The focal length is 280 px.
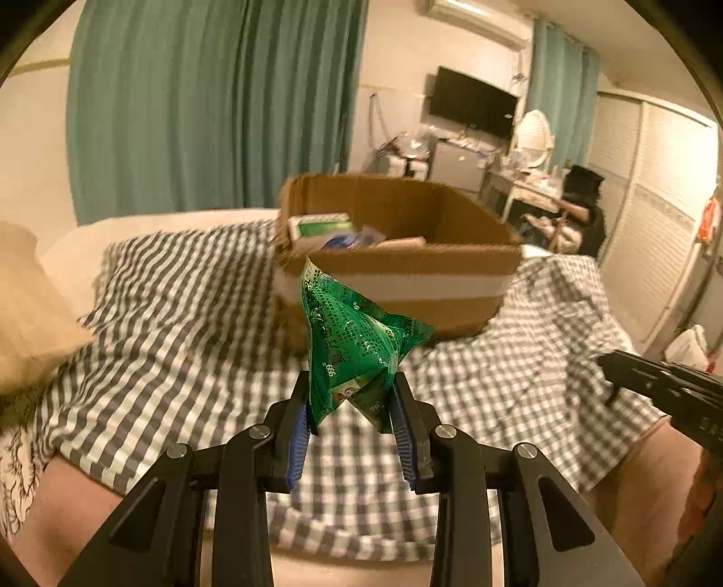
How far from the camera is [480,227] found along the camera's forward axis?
34.9 centimetres

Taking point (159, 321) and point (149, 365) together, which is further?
point (159, 321)

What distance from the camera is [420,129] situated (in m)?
1.738

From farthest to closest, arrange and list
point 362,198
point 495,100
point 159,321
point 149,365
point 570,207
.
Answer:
1. point 495,100
2. point 570,207
3. point 362,198
4. point 159,321
5. point 149,365

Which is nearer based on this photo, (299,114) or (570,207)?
(570,207)

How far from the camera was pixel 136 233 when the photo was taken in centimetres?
49.4

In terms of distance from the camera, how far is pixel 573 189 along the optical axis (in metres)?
1.648

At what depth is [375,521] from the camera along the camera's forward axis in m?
0.179

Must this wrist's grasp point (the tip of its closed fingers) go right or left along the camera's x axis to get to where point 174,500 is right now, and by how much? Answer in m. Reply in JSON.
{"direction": "left", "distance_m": 0.044}

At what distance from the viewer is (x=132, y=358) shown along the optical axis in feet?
0.686

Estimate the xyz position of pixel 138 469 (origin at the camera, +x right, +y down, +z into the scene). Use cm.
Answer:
(-14.7, 11.1, 12.5)

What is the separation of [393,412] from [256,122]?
89.77 inches

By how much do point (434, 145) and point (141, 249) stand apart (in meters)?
1.777

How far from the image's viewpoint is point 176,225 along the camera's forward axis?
530mm

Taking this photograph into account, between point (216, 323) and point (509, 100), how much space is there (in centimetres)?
249.9

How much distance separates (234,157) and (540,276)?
7.088 feet

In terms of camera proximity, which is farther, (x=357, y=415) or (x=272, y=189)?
(x=272, y=189)

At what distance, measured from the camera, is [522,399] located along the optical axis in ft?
0.919

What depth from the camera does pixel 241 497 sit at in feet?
0.170

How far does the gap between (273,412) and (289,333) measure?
0.186 m

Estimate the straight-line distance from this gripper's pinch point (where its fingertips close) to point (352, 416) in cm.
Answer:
13.6

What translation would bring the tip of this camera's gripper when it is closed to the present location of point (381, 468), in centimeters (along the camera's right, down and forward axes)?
(2.8, 11.0, 9.1)

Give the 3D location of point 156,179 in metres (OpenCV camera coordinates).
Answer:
(-0.881, -0.586, 0.932)

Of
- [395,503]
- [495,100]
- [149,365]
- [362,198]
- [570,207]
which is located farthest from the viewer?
[495,100]

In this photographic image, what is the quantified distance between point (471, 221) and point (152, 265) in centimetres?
47.6

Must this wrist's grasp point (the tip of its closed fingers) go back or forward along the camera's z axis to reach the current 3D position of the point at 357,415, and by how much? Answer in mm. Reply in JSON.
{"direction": "forward", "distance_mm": 121}

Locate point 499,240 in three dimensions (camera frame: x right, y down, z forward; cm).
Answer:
(19.2, -8.8, 31.5)
